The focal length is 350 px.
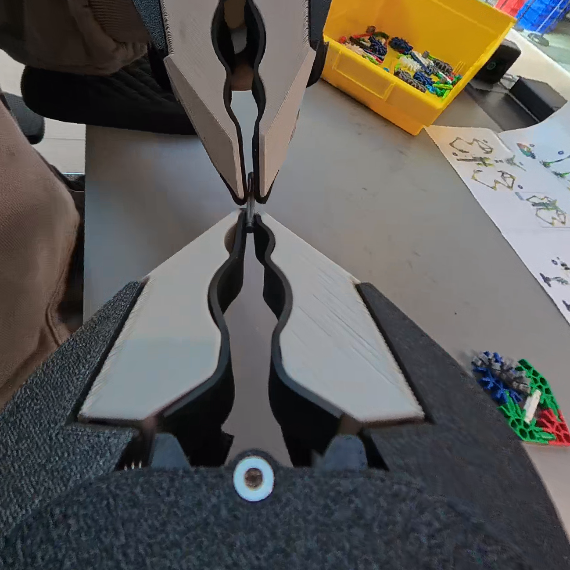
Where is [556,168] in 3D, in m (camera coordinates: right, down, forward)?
(0.364, -0.162, 0.506)

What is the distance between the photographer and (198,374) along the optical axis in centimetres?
7.2

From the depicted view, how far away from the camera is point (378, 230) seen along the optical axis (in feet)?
1.11

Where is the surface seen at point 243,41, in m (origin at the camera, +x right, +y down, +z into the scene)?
(-0.023, -0.129, 0.173)

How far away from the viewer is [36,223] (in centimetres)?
19.1

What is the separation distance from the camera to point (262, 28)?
0.440 ft

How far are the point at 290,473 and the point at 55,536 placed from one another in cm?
3.2

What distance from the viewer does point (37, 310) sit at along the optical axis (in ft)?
0.63

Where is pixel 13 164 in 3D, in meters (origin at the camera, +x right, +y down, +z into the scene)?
(-0.148, -0.066, 0.173)

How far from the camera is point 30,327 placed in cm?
18.7

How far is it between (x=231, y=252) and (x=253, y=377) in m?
0.13

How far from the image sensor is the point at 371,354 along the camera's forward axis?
80mm

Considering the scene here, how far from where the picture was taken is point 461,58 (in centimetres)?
58.8

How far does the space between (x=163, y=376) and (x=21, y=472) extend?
26 mm

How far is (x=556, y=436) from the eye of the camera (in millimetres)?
275

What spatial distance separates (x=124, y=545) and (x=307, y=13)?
17.3 centimetres
